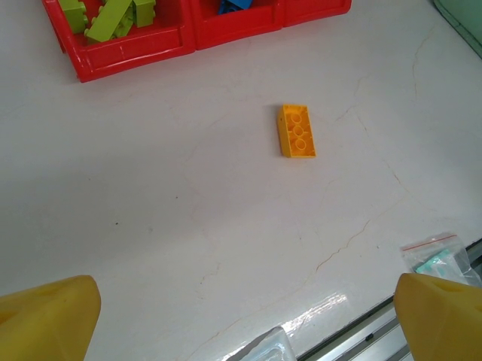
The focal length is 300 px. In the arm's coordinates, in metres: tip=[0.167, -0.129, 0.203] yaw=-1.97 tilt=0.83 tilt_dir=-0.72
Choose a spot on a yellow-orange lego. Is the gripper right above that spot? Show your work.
Yellow-orange lego: pixel (294, 118)
Going straight down, the gripper lands at: (178, 283)
Error right in the image ≈ 0.119 m
Error up in the image ≈ 0.179 m
Image right, in the arm's axes = (cos(yaw), sin(yaw)) = (cos(-1.97), sin(-1.97)) = (-0.389, -0.921)
Image up, in the arm's axes = (-sin(yaw), cos(yaw)) = (0.921, -0.389)
Move = error right × image right + error up × image up = 0.119 × (-0.389, -0.921) + 0.179 × (0.921, -0.389) = (0.119, -0.179) m
Goal = tip + move = (0.167, -0.129) + (0.119, -0.179) = (0.286, -0.308) m
Distance to move = √(0.119² + (-0.179)²) = 0.215 m
Lined up (within 0.02 m)? 0.215 ≥ 0.02, so no
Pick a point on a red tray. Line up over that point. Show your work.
Red tray: pixel (215, 29)
Going straight down, the gripper lands at: (178, 283)
Error right in the image ≈ 0.018 m
Error up in the image ≈ 0.256 m
Image right, in the arm's axes = (cos(yaw), sin(yaw)) = (cos(-1.97), sin(-1.97)) = (-0.389, -0.921)
Image up, in the arm's axes = (-sin(yaw), cos(yaw)) = (0.921, -0.389)
Move = error right × image right + error up × image up = 0.018 × (-0.389, -0.921) + 0.256 × (0.921, -0.389) = (0.229, -0.116) m
Goal = tip + move = (0.167, -0.129) + (0.229, -0.116) = (0.396, -0.245) m
Distance to move = √(0.229² + (-0.116)²) = 0.257 m
Already lined up (within 0.02 m)? 0.257 ≥ 0.02, so no
